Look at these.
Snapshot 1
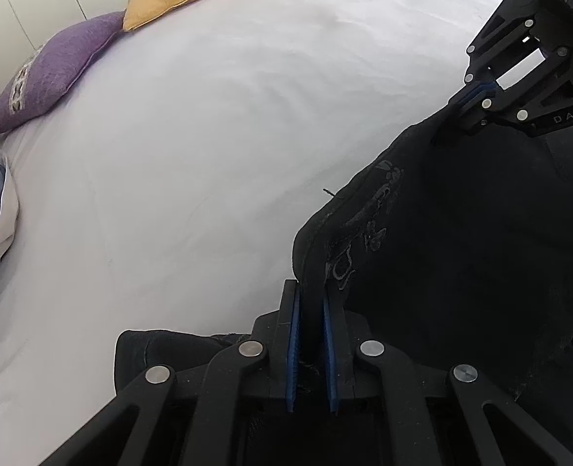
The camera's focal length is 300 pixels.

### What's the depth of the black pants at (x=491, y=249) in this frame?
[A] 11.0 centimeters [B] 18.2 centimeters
B

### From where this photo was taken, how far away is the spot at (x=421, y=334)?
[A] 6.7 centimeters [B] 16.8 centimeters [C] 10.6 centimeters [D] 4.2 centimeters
B

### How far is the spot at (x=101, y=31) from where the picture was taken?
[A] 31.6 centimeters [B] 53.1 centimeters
B

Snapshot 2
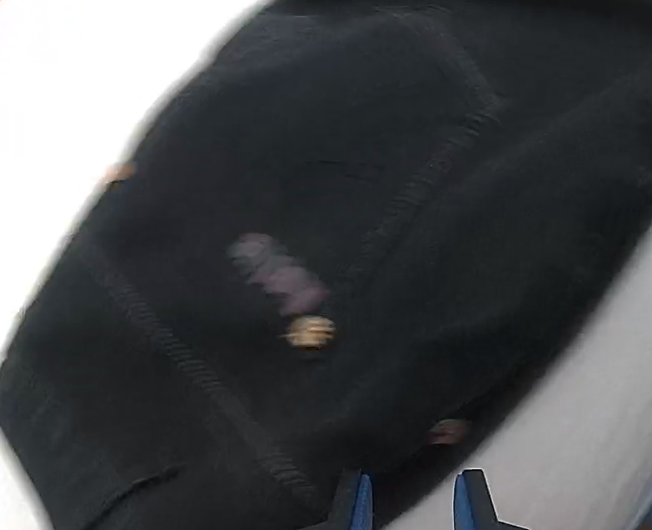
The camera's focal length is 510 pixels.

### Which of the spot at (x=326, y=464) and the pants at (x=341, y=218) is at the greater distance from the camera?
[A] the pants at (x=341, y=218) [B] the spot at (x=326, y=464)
A

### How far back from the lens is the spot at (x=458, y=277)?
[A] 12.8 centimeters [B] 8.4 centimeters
A

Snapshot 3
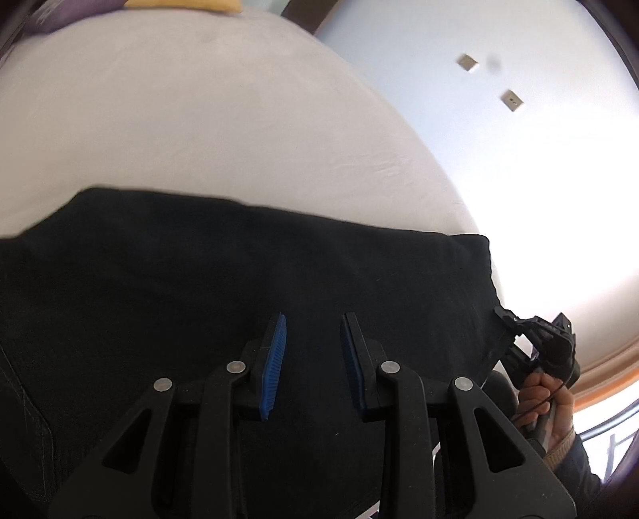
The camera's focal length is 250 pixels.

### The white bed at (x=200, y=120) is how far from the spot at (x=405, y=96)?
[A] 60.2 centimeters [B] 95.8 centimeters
A

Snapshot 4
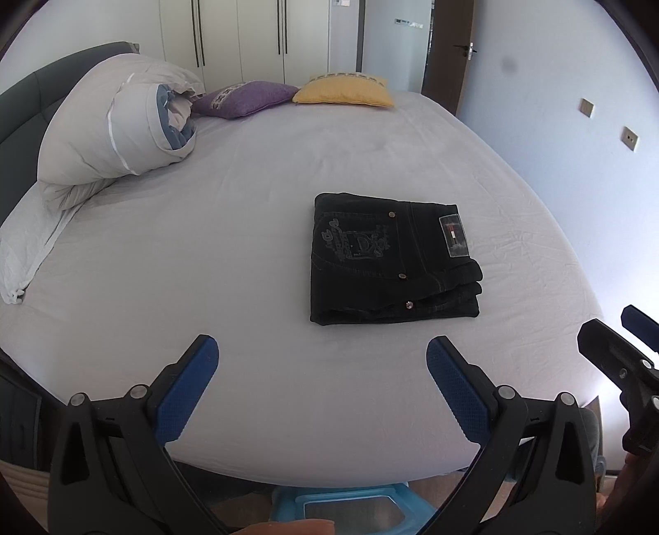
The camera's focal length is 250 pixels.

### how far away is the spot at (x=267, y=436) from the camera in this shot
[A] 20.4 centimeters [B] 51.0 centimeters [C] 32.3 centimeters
A

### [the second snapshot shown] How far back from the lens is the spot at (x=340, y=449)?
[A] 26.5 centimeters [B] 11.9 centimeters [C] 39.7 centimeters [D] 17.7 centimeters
B

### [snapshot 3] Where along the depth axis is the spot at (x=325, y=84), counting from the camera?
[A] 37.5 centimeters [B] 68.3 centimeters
A

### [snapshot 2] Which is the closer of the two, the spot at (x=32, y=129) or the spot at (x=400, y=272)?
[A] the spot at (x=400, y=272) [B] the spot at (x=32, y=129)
A

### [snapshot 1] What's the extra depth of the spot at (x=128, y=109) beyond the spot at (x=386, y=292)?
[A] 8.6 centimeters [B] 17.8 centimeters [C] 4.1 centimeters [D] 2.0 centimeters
B

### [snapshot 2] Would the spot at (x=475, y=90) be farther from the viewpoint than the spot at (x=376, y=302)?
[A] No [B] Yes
B

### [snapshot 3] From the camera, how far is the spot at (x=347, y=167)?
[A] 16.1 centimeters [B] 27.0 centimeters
B

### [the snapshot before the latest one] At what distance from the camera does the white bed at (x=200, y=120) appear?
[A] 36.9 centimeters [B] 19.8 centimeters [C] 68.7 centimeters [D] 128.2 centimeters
B

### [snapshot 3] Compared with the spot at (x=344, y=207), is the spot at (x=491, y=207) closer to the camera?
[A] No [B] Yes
A

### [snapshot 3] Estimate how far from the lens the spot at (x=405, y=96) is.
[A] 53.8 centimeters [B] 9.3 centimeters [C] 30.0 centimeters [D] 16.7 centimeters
A

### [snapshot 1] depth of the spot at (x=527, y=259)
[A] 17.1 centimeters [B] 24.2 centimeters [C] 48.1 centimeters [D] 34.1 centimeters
A

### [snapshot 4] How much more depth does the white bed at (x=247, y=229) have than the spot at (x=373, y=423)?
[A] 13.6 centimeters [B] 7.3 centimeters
A

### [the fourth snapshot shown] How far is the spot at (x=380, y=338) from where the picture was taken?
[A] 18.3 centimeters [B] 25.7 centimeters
B

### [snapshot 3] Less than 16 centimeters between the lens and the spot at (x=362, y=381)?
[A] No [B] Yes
B

